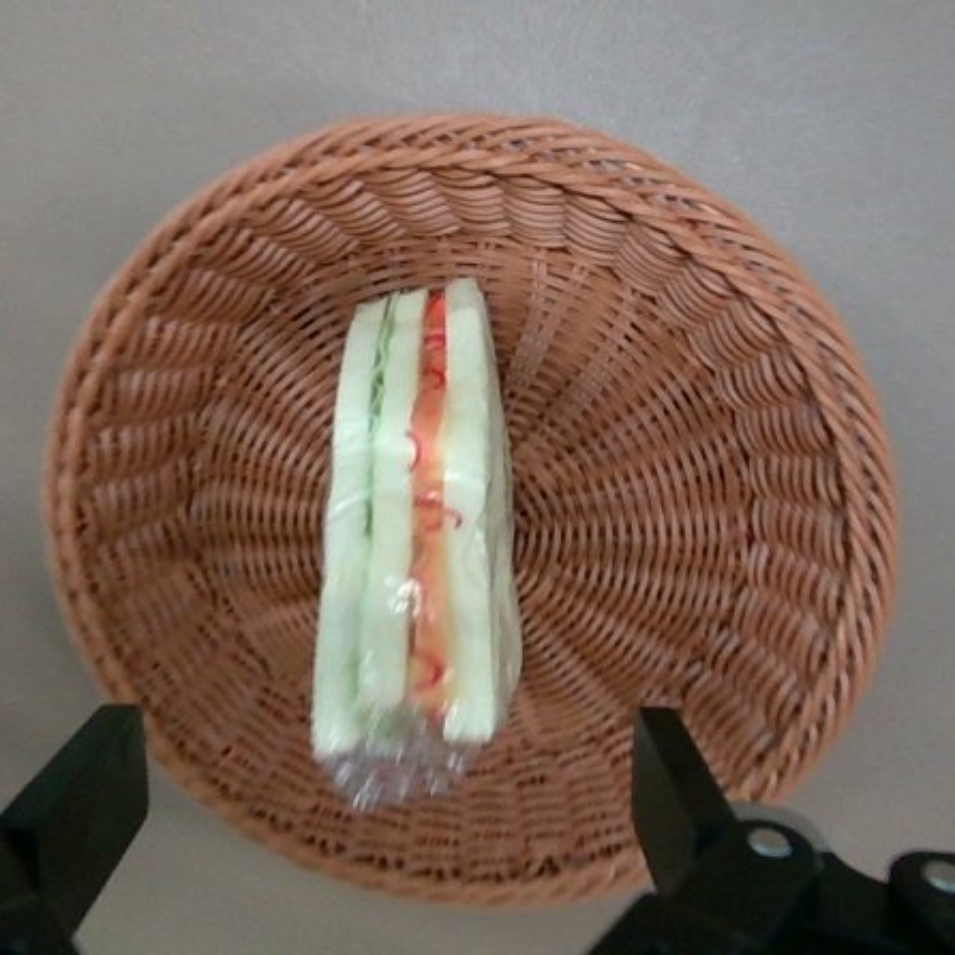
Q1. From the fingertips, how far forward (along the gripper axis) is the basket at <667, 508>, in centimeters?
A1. 15.1

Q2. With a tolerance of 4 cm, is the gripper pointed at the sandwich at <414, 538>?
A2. yes

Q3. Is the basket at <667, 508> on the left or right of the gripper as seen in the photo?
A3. right

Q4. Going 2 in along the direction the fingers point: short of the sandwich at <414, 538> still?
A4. yes

